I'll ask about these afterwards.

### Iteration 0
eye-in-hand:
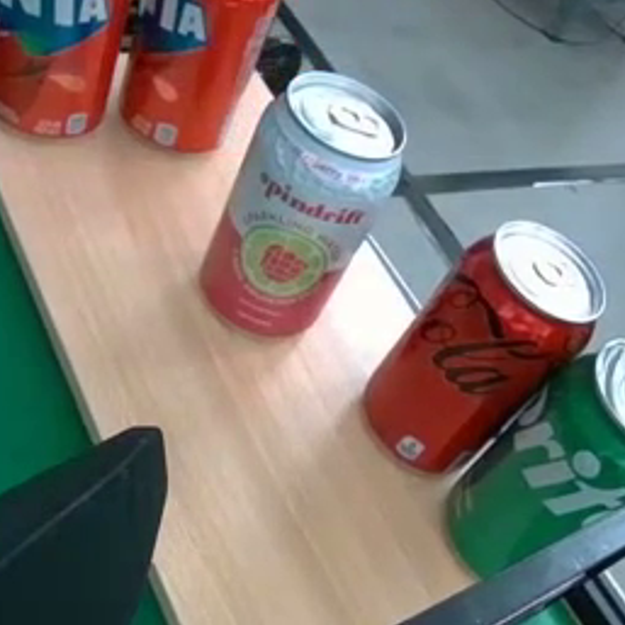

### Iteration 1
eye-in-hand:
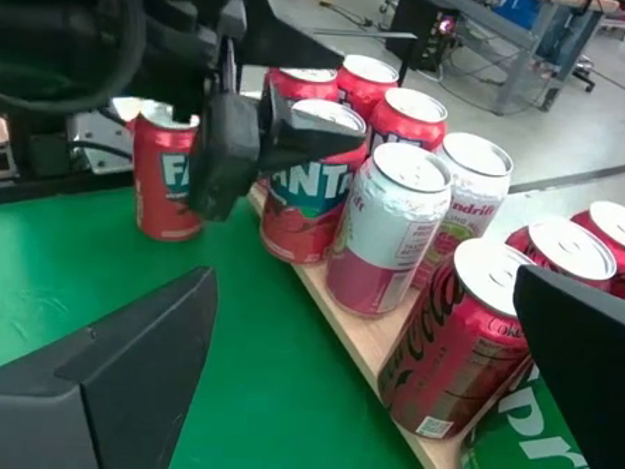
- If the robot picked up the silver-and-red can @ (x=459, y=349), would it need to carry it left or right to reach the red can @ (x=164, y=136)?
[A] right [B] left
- B
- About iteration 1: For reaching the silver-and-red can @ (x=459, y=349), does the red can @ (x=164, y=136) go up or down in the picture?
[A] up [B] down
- B
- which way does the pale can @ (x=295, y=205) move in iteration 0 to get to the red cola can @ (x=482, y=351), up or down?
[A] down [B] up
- A
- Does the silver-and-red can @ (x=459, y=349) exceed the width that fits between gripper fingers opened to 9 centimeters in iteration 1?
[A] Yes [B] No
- B
